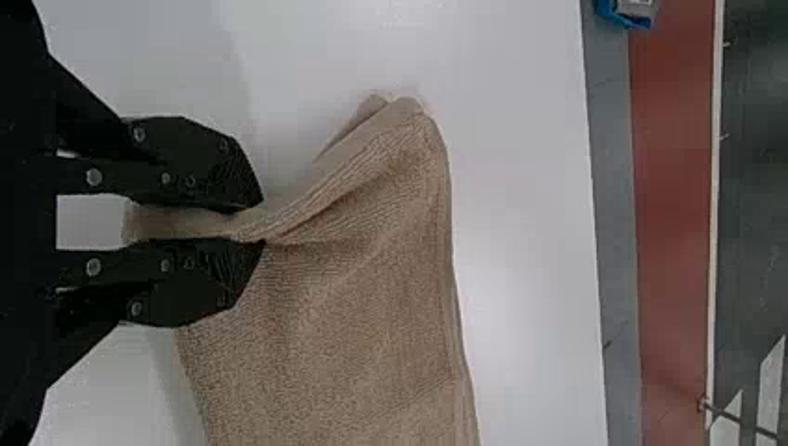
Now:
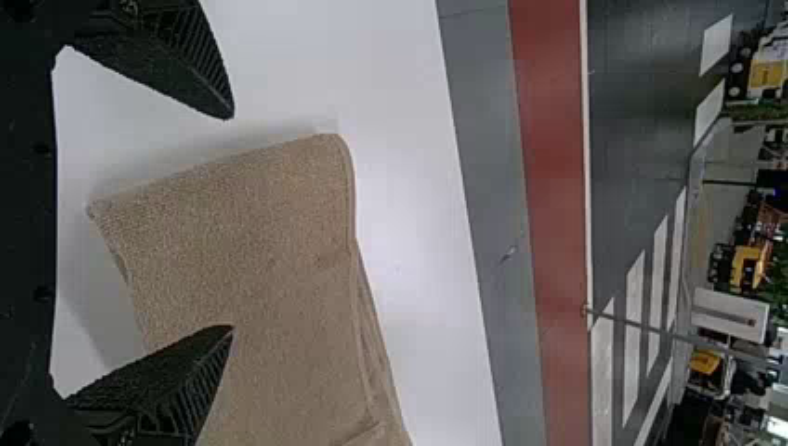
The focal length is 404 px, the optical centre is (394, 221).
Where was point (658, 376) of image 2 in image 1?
out of view
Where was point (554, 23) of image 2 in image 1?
[683, 87]
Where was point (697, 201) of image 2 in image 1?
out of view
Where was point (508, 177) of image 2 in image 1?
[618, 256]
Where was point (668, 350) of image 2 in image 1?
out of view
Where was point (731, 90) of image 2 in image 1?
out of view
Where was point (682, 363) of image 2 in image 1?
out of view
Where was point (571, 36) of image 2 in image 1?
[702, 99]
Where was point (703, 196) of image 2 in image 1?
out of view
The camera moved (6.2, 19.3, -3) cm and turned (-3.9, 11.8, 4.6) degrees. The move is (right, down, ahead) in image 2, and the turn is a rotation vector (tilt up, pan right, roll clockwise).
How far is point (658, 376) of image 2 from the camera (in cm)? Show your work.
Match in image 1: out of view, so can't triangulate
Estimated depth ≈ 622.9 cm
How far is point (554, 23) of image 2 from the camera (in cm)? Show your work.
Match in image 1: (683, 87)
Lens distortion: small
Without the rotation = (683, 87) rotated by (3.9, -11.8, -4.6) degrees = (566, 55)
Disparity in y = 55 - 23 = 32 px
Pixels from centre = 55 - 221 = -166 px
Depth = (focal length · move down - pixels from centre · move ahead) / disparity = (404 · 19.3 - (-166) · (-3)) / 32 = (7797.2 - 498) / 32 = 7299.2 / 32 = 228.1 cm
